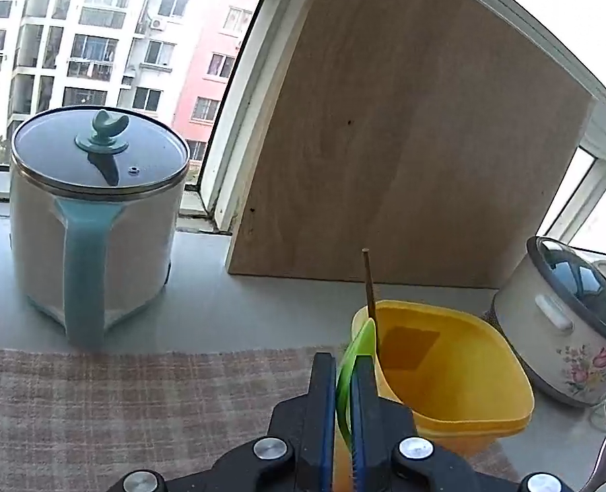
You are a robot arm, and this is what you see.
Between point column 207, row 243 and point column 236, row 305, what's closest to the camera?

point column 236, row 305

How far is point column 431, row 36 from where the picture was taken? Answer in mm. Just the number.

422

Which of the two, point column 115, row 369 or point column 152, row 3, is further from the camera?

point column 152, row 3

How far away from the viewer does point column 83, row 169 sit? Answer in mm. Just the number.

284

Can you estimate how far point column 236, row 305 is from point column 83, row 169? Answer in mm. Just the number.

230

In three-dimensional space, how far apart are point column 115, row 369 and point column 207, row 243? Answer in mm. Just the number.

229

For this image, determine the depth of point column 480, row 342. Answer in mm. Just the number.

329

